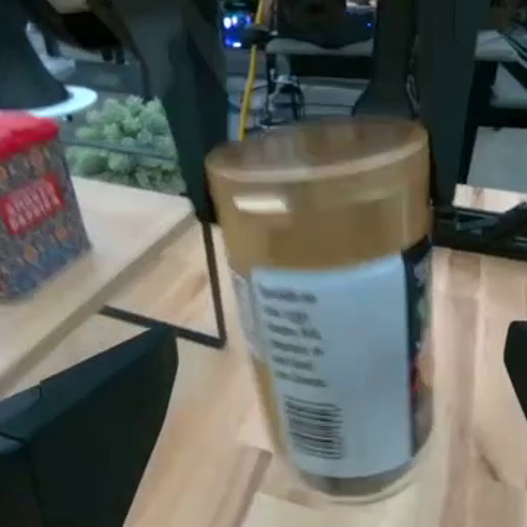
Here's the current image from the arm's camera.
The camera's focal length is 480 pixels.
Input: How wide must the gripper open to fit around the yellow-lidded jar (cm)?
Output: approximately 5.1 cm
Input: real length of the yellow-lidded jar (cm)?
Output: approximately 11.1 cm
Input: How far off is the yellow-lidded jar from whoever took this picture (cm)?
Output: approximately 10.4 cm
